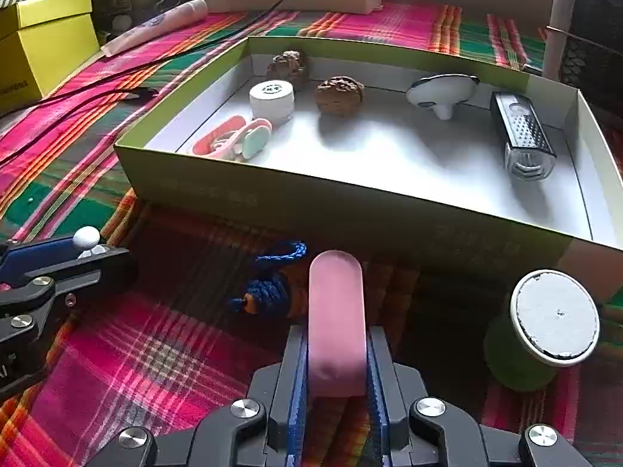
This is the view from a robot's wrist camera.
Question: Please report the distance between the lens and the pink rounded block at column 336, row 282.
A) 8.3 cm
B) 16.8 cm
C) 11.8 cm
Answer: C) 11.8 cm

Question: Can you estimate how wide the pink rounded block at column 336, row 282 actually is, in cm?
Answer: 1.7 cm

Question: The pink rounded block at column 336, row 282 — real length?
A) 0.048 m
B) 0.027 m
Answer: A) 0.048 m

